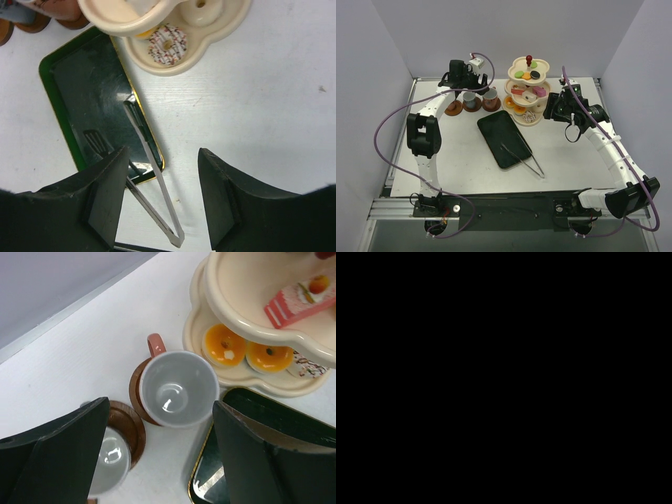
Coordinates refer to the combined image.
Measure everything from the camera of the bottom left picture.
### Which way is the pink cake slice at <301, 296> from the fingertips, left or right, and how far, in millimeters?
right 119

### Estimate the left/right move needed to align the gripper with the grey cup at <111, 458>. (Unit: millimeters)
left 55

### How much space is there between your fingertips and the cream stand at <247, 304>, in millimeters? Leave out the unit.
139

